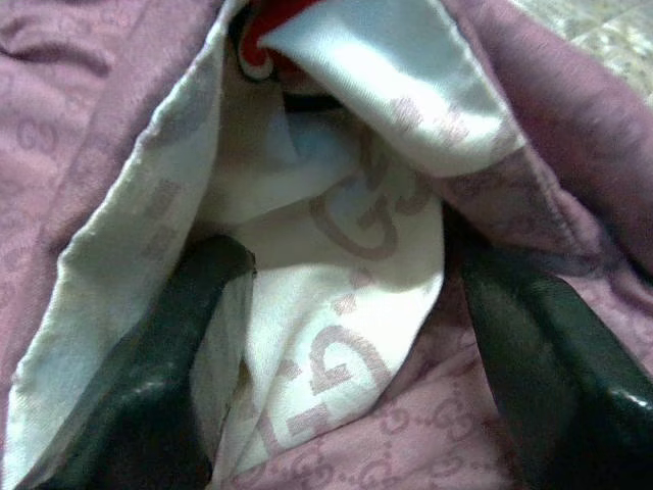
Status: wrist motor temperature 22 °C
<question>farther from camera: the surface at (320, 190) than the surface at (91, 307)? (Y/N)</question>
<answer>Y</answer>
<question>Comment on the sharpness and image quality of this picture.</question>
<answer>The picture is rather soft and grainy, with some bright glare on the pale fabric.</answer>
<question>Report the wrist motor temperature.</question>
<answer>22 °C</answer>
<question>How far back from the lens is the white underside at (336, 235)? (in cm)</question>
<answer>The white underside at (336, 235) is at a depth of 11.0 cm.</answer>
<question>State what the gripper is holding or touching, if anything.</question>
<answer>Apparently resting against folded fabric</answer>
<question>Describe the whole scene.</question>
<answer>Two dark gripper fingers reach in from the bottom of the view over a rumpled, patterned cloth. The cloth is mauve on one side and whitish on the other, with letter-like motifs. A bit of red shows at the top, and a pale speckled surface is visible in the top right corner.</answer>
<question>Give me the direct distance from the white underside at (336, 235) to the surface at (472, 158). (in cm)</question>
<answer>The distance of the white underside at (336, 235) from the surface at (472, 158) is about 4.6 cm.</answer>
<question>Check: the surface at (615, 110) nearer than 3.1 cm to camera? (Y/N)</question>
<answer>N</answer>
